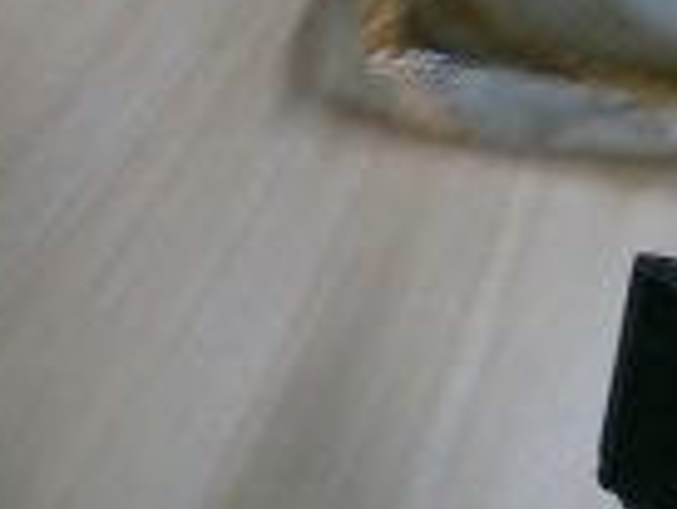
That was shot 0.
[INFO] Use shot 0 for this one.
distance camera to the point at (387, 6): 17 centimetres
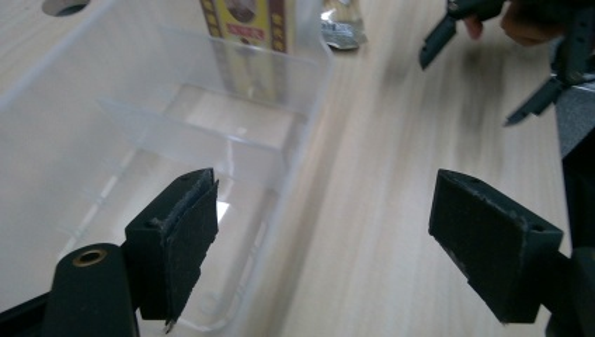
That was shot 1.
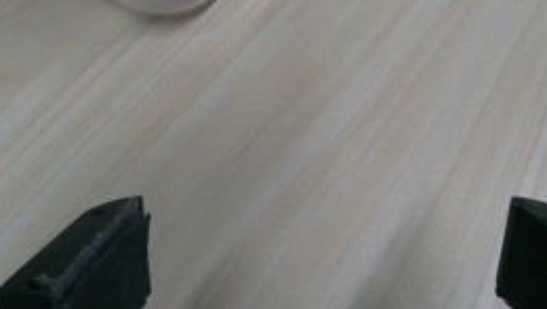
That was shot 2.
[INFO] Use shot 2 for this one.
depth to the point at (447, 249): 13 centimetres
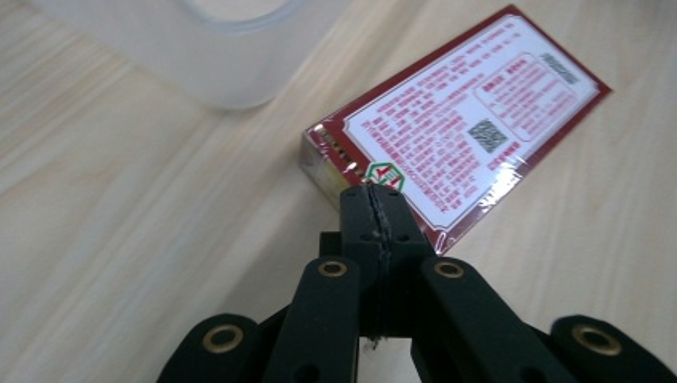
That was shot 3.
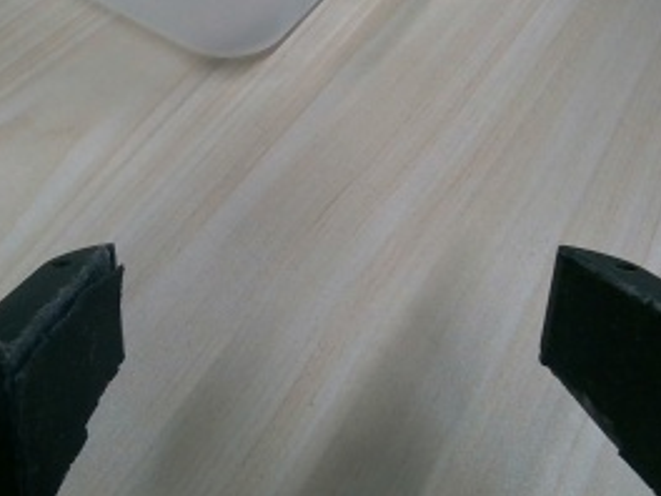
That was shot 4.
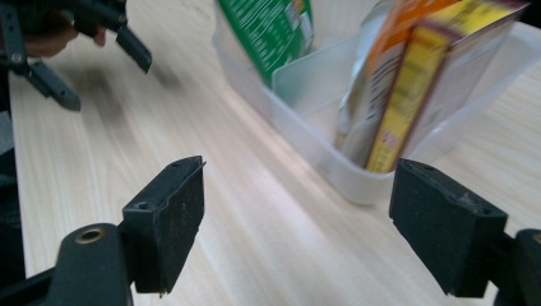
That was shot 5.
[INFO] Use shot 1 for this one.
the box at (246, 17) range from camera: 20 centimetres
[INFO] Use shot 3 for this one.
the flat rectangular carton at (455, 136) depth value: 12 centimetres
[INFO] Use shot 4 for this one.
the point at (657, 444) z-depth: 7 centimetres
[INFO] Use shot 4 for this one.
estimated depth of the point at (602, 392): 8 centimetres
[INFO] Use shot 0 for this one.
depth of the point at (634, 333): 10 centimetres
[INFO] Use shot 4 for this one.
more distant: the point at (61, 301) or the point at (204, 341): the point at (204, 341)
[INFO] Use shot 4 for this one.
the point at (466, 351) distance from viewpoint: 14 centimetres
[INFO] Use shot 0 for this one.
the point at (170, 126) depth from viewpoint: 16 centimetres
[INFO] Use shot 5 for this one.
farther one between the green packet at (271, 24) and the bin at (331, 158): the green packet
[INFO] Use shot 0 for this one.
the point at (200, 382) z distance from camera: 14 centimetres
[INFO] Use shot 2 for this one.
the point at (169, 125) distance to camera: 15 centimetres
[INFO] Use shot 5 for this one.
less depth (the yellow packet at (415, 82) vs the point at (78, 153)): the yellow packet at (415, 82)
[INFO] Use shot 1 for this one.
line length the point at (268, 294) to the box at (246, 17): 18 centimetres
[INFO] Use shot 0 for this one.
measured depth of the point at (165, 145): 16 centimetres
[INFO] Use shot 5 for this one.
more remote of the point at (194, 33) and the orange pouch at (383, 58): the point at (194, 33)
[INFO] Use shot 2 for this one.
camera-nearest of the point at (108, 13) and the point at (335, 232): the point at (335, 232)
